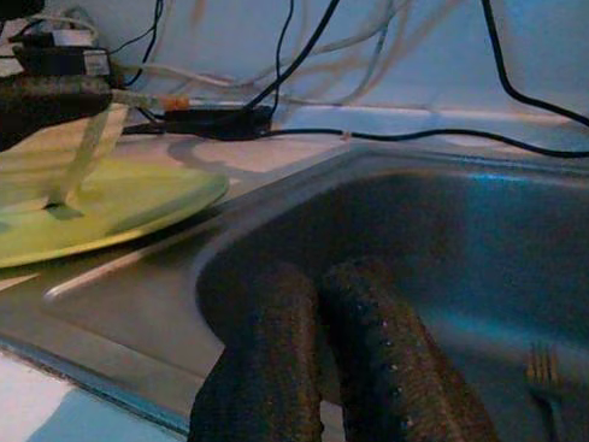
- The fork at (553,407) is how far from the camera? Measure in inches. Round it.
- 16 in
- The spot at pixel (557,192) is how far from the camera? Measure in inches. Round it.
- 17 in
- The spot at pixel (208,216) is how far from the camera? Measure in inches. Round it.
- 11 in
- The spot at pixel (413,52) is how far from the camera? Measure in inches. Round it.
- 20 in
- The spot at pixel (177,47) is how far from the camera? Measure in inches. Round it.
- 26 in
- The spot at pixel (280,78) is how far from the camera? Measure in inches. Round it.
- 21 in
